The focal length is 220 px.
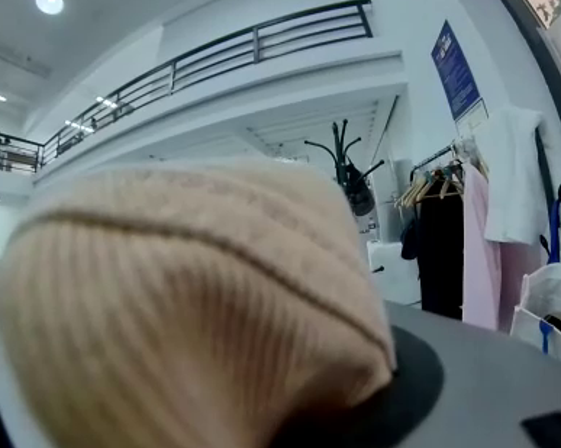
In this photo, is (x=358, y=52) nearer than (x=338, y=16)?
Yes

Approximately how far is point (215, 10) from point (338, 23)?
2071 millimetres

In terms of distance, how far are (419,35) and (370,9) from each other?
139.8 centimetres

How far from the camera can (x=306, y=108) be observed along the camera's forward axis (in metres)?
1.870

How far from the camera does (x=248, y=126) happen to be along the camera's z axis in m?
2.759

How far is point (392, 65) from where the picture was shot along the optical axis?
1.442 meters

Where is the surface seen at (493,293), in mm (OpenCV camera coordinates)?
(621, 243, 484)

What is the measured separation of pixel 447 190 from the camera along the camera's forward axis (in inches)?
28.64

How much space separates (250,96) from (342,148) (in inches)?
55.48

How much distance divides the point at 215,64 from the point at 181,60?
670 mm

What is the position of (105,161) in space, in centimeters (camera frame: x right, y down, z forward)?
(-257.2, -78.6, 268.3)

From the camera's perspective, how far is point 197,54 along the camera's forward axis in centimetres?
231.5

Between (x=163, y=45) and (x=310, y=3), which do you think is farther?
(x=163, y=45)

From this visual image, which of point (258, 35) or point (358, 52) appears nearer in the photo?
point (358, 52)

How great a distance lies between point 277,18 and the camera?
195.3cm

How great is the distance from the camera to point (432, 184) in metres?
0.857

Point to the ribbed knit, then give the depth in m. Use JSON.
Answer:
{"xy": [173, 315], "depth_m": 0.060}

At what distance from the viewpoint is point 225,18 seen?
2271 millimetres
